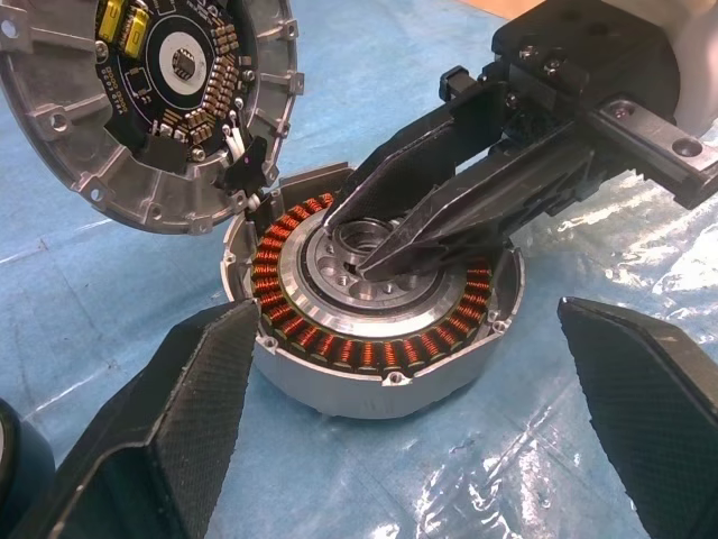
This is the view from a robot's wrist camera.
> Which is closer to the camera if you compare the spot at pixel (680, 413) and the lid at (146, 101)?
The spot at pixel (680, 413) is the nearer one.
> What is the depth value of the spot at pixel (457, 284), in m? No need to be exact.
I'd estimate 0.14 m.
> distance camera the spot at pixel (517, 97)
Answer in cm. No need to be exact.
Estimated at 14 cm.
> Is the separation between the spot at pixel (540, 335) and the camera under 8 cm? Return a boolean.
false
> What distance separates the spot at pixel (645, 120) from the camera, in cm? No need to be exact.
11 cm, roughly.
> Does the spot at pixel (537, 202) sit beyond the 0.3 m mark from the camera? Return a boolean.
false
